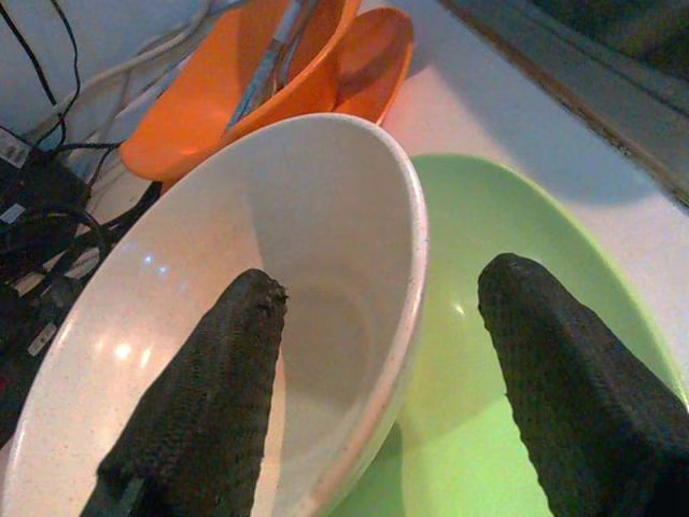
Could you work out the distance between the spot at pixel [286, 149] and the spot at pixel [451, 169], in centimetres? Tell me briefly.
Answer:
Somewhere around 6.8 cm.
Could you work out the distance between the spot at pixel [391, 73] and the spot at pixel [522, 429], in centimetres? Tell me briefly.
Answer:
Somewhere around 25.1 cm.
Could you work out the distance between the spot at pixel [297, 420] and the spot at pixel [449, 30], in centimetres? Tell me briefly.
Answer:
Somewhere around 26.0 cm.
Estimate the camera's range to the spot at pixel [621, 373]. Report lengths in centimetres. Tell me briefly.
Answer:
Around 6.1 cm.
How far is the spot at pixel [286, 149] from me, looking through this camera, in centimetres? Tell me briefly.
Answer:
Roughly 16.3 cm.
How far away does the spot at pixel [522, 429] sit from the point where this was shot, in centimetres? Tell me briefly.
Answer:
Roughly 7.8 cm.
